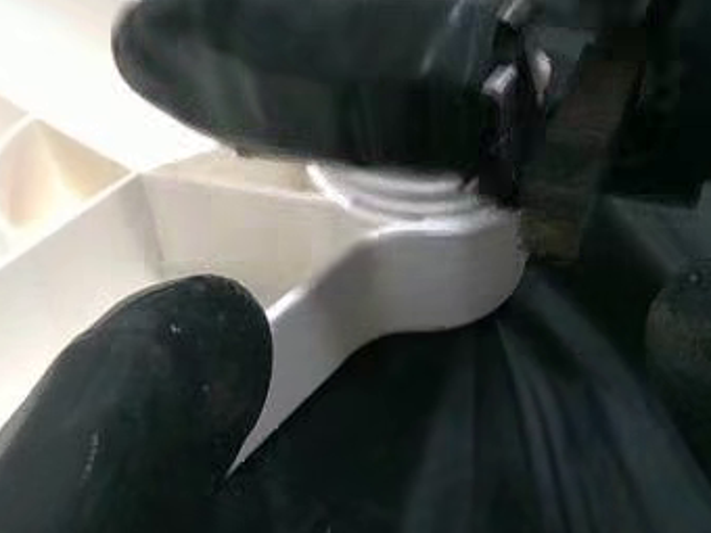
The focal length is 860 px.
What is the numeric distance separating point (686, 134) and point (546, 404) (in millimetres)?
86

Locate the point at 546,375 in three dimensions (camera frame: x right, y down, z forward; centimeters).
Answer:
(4.4, 2.5, 19.5)

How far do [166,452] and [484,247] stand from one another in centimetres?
12.0

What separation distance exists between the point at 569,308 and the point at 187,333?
0.469 ft

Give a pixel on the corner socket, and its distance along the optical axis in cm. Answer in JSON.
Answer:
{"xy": [413, 251], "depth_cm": 17.8}

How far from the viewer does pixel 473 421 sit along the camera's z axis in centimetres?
18.7

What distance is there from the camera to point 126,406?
70 millimetres

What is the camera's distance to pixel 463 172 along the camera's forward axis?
0.377ft

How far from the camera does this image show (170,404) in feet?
0.244

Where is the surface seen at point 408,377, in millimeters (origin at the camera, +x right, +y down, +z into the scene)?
(12, 26, 196)

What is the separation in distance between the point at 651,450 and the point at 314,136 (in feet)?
0.361

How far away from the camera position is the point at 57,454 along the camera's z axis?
64 mm

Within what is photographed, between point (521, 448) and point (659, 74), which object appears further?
point (521, 448)

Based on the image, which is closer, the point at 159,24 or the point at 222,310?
the point at 222,310

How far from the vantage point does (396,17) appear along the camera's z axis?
0.107m

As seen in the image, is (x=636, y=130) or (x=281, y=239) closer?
(x=636, y=130)

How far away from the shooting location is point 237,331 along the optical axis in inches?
3.65

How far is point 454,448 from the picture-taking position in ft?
0.601
